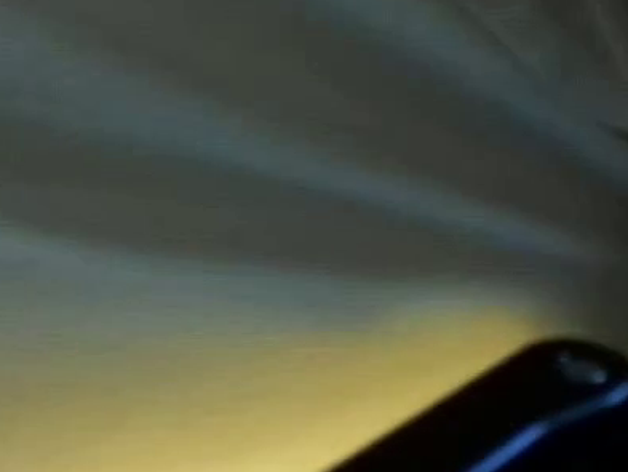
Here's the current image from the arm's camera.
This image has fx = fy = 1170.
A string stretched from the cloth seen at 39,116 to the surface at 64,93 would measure 0.4 centimeters.
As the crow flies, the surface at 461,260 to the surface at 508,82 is 2.8 centimeters.
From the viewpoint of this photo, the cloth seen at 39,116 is 16.3 centimeters away.
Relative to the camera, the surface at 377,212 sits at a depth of 17.3 centimeters.
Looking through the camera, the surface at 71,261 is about 17.1 centimeters away.
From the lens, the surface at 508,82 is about 16.6 centimeters away.
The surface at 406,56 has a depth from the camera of 16.5 centimeters.
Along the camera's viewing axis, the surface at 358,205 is 17.2 centimeters out.
